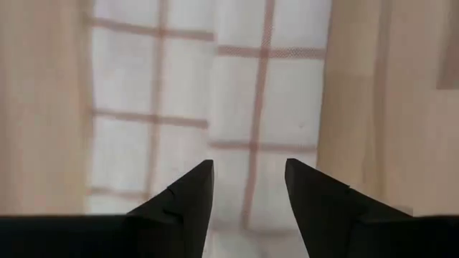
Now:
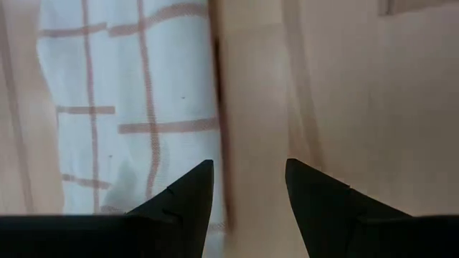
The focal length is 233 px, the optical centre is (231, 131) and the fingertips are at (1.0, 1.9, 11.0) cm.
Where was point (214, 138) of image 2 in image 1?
[314, 161]
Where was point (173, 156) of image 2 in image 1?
[269, 174]
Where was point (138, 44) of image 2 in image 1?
[256, 69]
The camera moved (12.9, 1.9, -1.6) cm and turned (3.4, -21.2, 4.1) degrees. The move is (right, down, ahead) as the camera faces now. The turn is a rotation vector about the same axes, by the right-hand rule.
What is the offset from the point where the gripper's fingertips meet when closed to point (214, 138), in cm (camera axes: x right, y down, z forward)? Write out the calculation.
Match in image 1: (314, 161)
Lens distortion: small
With the camera's turn undone = (314, 161) rotated by (-3.4, 21.2, -4.1) degrees = (437, 173)
Shift in x = 437 - 214 = 223 px
Pixels from centre = 437 - 231 = 206 px
Depth = (focal length * move right - pixels from centre * move ahead) / shift = (233 * 12.9 - 206 * (-1.6)) / 223 = (3005.7 - (-329.6)) / 223 = 3335.3 / 223 = 15.0 cm
Right of the camera = (x - centre x) * depth / focal length = (214 - 231) * 15.0 / 233 = -1.1 cm
Down from the camera = (y - centre y) * depth / focal length = (138 - 131) * 15.0 / 233 = 0.5 cm
From the fingertips = (right, down, depth) - fingertips = (-1.1, 0.5, 15.0) - (1.0, 1.9, 11.0) = (-2.1, -1.4, 4.0) cm
Would closing now pinch that exact spot? no
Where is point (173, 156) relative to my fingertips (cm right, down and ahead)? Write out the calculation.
Match in image 1: (269, 174)
Lens distortion: small
With the camera's turn undone = (269, 174) rotated by (-3.4, 21.2, -4.1) degrees = (374, 189)
Shift in x = 374 - 173 = 201 px
Pixels from centre = 374 - 231 = 143 px
Depth = (focal length * move right - pixels from centre * move ahead) / shift = (233 * 12.9 - 143 * (-1.6)) / 201 = (3005.7 - (-228.8)) / 201 = 3234.5 / 201 = 16.1 cm
Right of the camera = (x - centre x) * depth / focal length = (173 - 231) * 16.1 / 233 = -4.0 cm
Down from the camera = (y - centre y) * depth / focal length = (156 - 131) * 16.1 / 233 = 1.7 cm
From the fingertips = (right, down, depth) - fingertips = (-4.0, 1.7, 16.1) - (1.0, 1.9, 11.0) = (-5.0, -0.2, 5.1) cm
Would closing now pinch that exact spot? no
